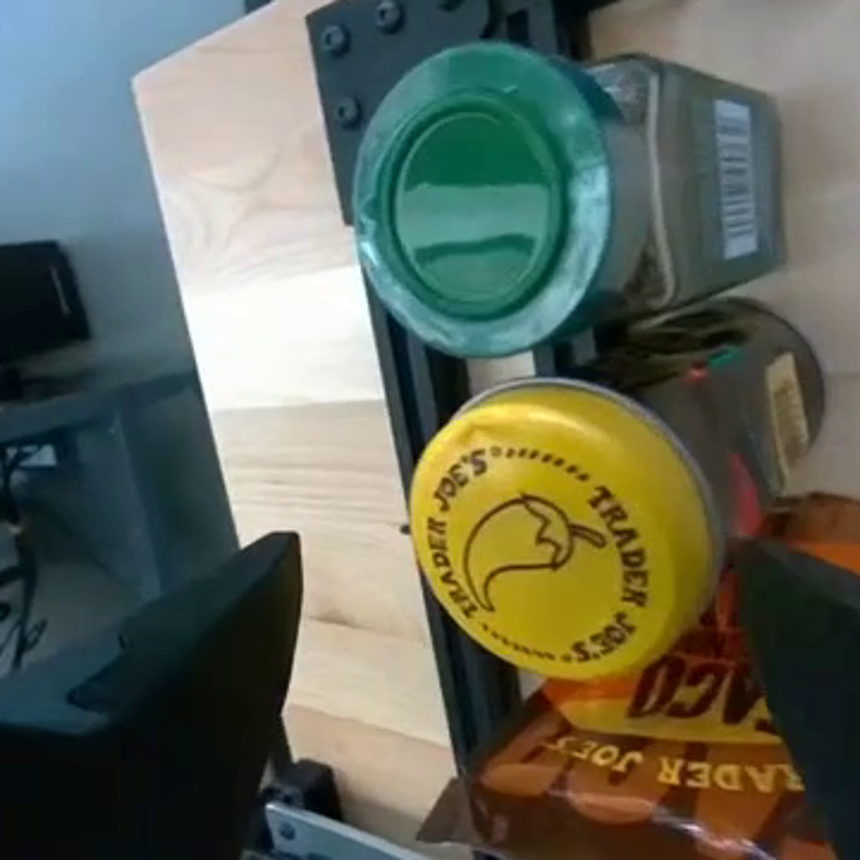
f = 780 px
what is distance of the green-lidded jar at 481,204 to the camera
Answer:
The green-lidded jar at 481,204 sits about 4.3 in away.
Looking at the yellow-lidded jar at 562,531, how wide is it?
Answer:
Maybe 1.8 in.
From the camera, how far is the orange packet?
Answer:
Roughly 5.3 in.
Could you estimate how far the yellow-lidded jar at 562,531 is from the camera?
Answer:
Around 4.4 in.
